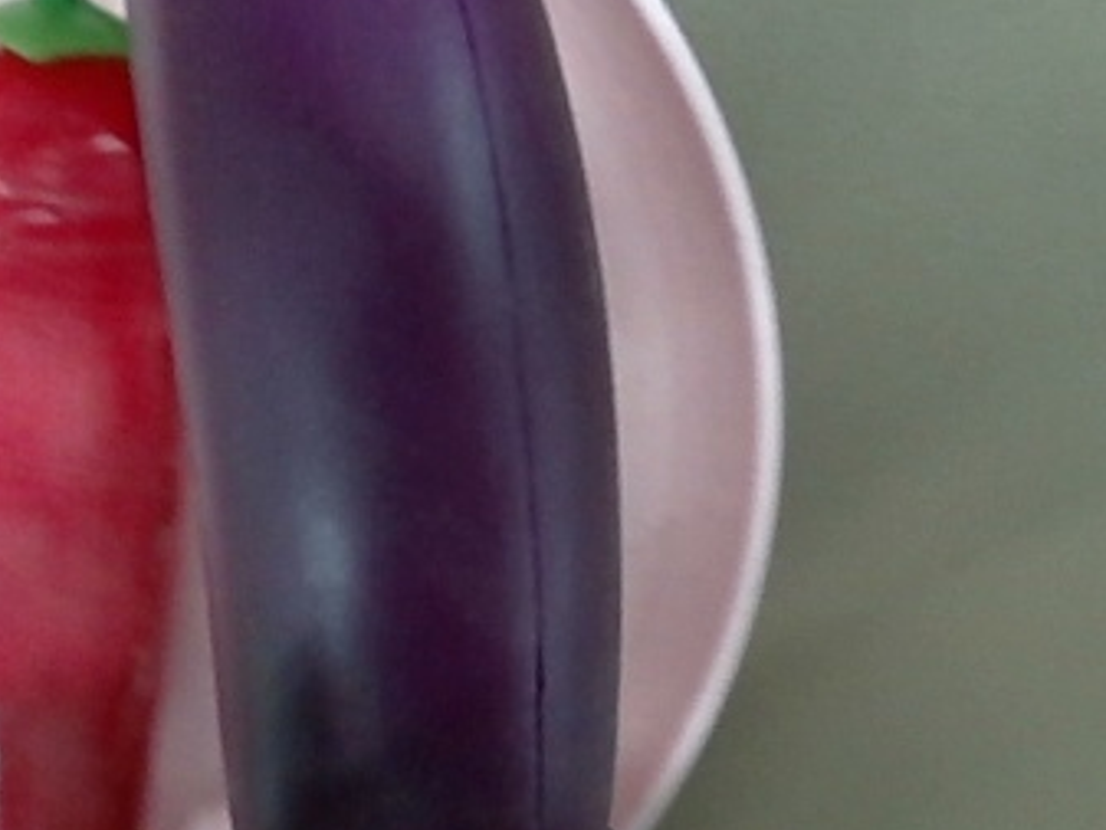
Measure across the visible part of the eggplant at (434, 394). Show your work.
True size ≈ 3.3 cm
Opposite edges: (190, 425), (610, 373)
Apparent size = √((610 − 190)² + (425 − 373)²) = 423 px
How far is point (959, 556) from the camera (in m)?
0.201
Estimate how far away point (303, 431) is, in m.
0.093
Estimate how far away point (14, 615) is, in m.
0.156
